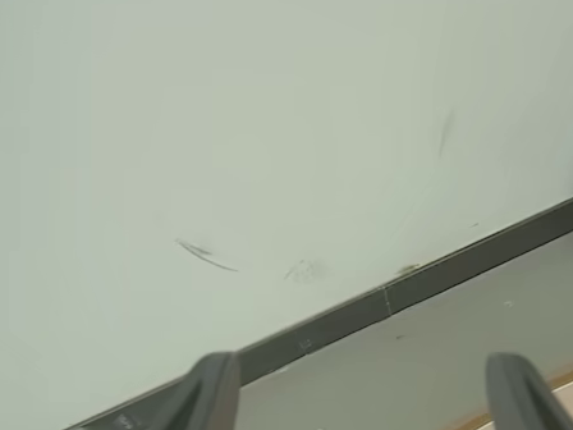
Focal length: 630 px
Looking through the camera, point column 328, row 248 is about 640mm away.
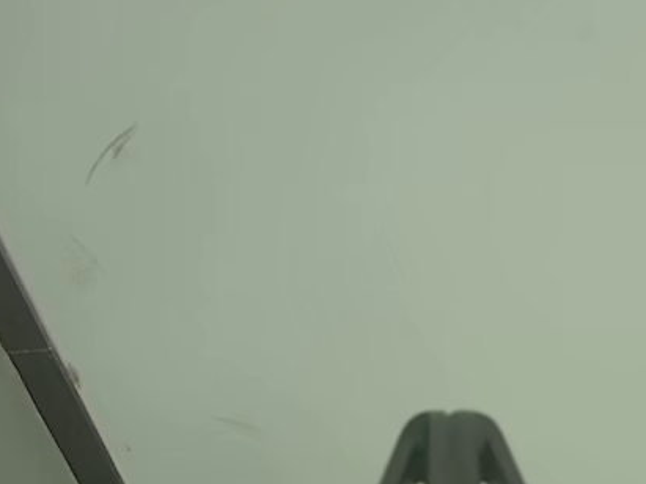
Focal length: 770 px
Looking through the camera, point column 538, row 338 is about 525mm away.
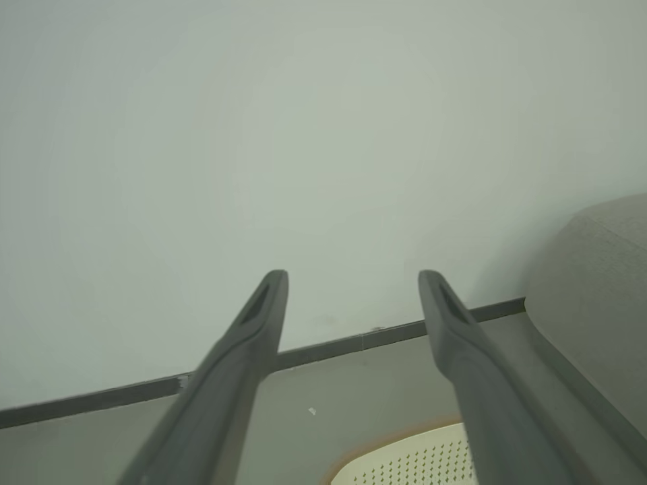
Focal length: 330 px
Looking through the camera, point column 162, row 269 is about 546mm away.
